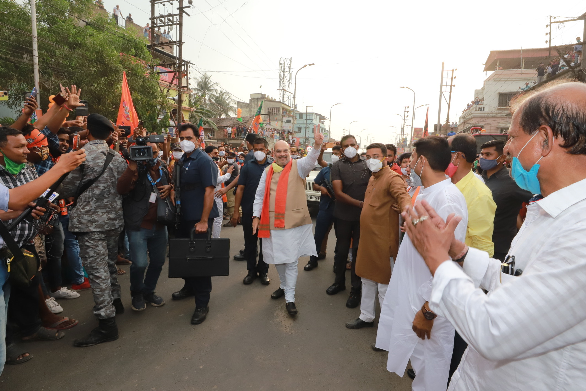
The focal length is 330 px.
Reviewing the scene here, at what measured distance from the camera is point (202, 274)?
3.54 metres

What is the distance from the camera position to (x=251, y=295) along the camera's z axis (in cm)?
439

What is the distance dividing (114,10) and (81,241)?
85.8ft

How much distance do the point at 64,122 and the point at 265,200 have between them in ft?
10.5

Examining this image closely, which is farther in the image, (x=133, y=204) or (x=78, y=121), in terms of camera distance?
(x=78, y=121)

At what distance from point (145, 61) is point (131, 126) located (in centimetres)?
1172

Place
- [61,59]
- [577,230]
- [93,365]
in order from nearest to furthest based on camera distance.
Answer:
[577,230] < [93,365] < [61,59]

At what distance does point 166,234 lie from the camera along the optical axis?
3.93 metres

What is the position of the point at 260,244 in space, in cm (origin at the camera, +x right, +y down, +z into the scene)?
(-45, 68, 453)

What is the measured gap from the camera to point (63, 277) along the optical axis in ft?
15.1

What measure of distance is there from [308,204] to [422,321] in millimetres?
6540

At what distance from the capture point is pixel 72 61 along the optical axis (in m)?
13.9

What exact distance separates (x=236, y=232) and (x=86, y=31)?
43.4 ft

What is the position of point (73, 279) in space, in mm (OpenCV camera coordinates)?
(-3000, 1150, 4485)

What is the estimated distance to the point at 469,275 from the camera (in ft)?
4.61

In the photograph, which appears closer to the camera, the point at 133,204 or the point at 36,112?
the point at 133,204

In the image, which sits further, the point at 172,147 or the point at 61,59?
the point at 61,59

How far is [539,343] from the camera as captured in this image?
2.81 ft

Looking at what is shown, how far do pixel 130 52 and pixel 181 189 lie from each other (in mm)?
15062

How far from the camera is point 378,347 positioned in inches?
98.6

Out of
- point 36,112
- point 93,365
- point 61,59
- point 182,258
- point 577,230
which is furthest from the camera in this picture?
point 61,59

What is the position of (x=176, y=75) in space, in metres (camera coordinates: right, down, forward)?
(-6.66, -6.85, 18.55)

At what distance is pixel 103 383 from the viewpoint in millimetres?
2629
